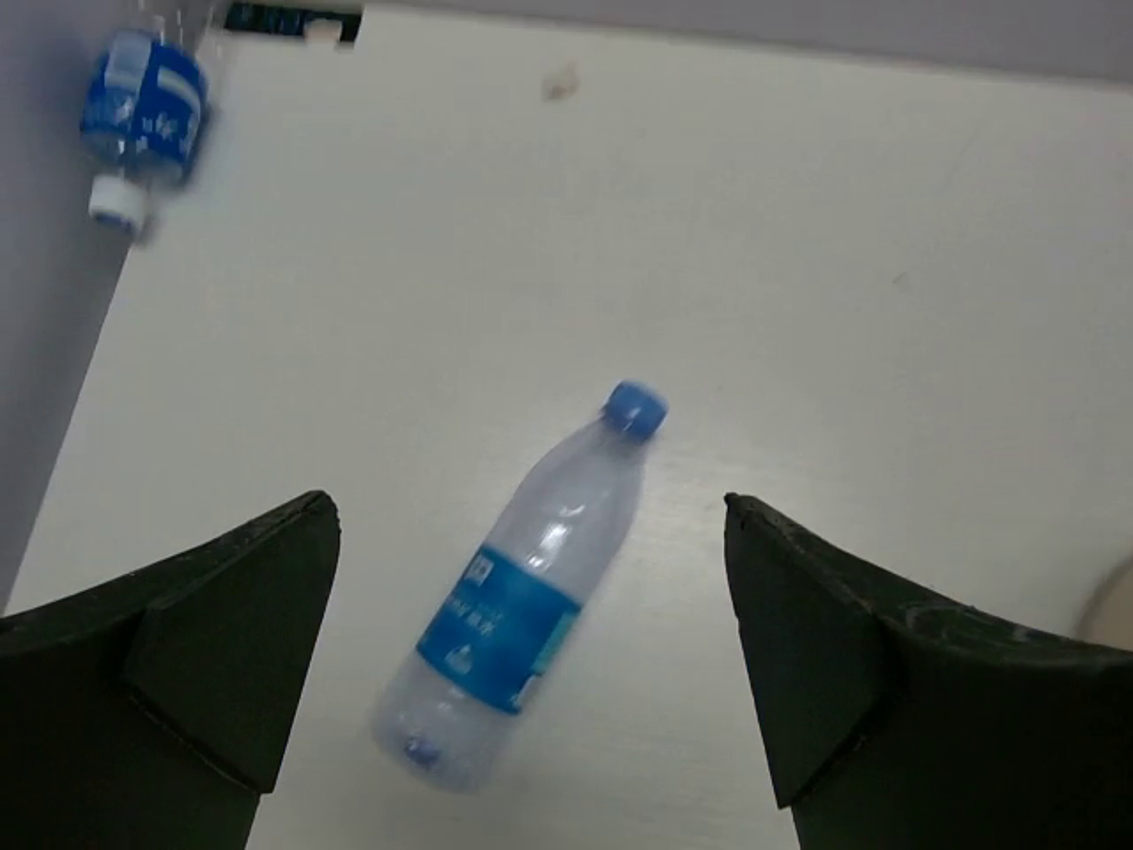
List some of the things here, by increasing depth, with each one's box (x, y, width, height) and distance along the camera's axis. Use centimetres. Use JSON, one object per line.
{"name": "plastic water bottle", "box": [372, 382, 295, 410], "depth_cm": 33.0}
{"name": "beige round object", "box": [1080, 563, 53, 89], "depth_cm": 37.0}
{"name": "plastic water bottle", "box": [80, 0, 134, 236], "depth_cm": 42.2}

